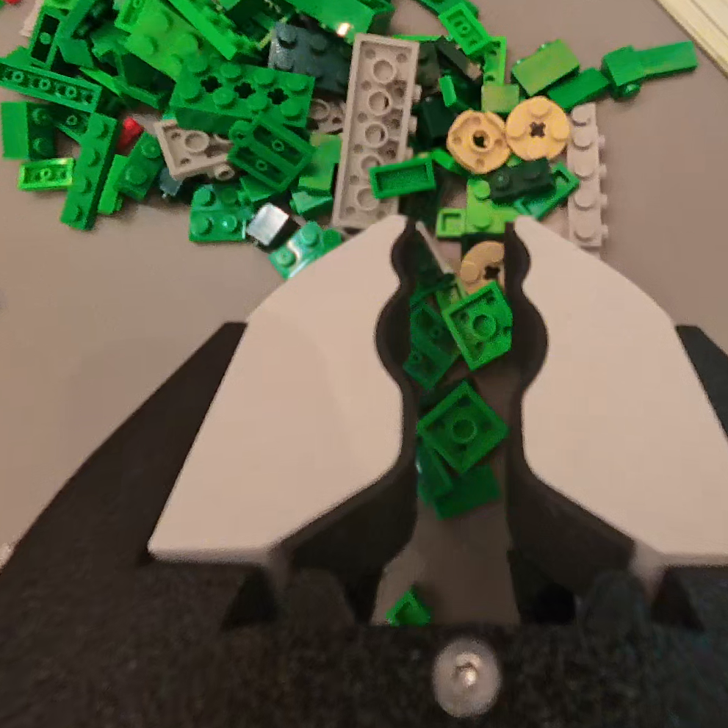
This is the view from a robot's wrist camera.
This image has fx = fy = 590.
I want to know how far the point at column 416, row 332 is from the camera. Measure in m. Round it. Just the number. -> 0.15
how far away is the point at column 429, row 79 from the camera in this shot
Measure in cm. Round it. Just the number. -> 14
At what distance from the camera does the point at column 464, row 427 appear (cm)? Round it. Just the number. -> 15
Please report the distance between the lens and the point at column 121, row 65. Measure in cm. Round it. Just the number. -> 16
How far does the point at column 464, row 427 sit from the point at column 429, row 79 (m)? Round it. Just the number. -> 0.09
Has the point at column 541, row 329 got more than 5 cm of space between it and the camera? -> yes
